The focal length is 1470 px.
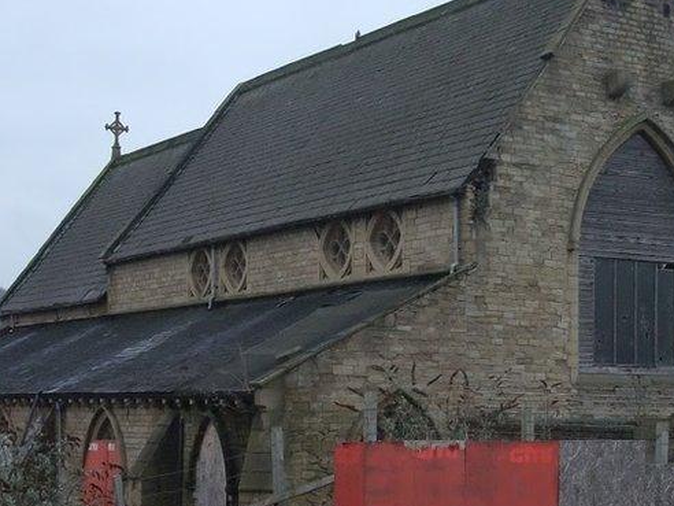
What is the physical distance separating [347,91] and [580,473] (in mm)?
18120

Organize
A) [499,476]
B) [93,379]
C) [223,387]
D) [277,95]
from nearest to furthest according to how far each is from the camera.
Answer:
[499,476], [223,387], [93,379], [277,95]

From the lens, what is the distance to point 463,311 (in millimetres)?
21941

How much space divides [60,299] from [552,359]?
1787 centimetres

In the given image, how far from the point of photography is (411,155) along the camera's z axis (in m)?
25.0

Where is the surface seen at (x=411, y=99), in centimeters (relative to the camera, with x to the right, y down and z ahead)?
(139, -286, 2745)

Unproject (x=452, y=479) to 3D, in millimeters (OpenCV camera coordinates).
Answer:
(1095, 2139, 13803)

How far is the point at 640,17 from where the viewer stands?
2442cm

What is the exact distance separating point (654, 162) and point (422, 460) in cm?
1229

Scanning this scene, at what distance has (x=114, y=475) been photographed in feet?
66.7

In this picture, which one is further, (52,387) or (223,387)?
(52,387)

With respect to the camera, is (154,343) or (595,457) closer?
(595,457)

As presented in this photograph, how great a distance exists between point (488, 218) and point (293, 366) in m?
4.44

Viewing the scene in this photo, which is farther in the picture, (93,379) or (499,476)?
(93,379)

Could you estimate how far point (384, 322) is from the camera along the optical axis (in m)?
20.8

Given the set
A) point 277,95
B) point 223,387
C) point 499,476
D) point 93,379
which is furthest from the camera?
point 277,95

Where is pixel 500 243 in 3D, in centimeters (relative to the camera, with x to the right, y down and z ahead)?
(252, -15, 2258)

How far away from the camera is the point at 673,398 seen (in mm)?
24232

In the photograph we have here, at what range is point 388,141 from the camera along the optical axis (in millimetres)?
26502

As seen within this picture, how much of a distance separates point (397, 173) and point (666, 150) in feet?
14.9

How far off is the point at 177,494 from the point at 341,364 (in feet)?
13.8

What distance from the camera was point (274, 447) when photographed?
15509 mm

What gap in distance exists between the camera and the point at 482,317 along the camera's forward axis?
22160 mm
